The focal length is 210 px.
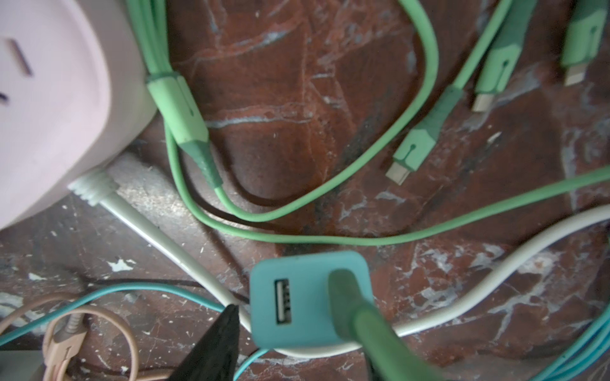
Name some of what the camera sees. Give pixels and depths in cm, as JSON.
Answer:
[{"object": "teal plug", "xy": [297, 297], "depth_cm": 6.9}]

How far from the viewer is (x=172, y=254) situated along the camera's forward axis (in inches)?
3.75

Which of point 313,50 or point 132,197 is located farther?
point 132,197

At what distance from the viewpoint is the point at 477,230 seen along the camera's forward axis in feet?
0.38

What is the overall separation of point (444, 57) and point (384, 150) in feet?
0.12

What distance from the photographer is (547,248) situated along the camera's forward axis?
0.12 metres

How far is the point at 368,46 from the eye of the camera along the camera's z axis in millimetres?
79

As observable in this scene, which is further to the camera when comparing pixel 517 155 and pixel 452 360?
pixel 452 360

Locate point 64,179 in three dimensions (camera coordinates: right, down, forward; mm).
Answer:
(-77, -4, 71)

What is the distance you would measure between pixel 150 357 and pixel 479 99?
23.9 cm

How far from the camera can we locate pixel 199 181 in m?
0.10

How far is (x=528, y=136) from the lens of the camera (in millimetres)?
94

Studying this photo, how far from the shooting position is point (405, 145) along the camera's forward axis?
8.9 cm

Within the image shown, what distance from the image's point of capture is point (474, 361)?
0.545 feet

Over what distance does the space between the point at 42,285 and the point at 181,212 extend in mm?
101

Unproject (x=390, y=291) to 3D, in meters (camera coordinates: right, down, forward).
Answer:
(0.057, 0.058, 0.132)

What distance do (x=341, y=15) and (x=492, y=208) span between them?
0.367ft

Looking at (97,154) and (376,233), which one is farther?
(376,233)
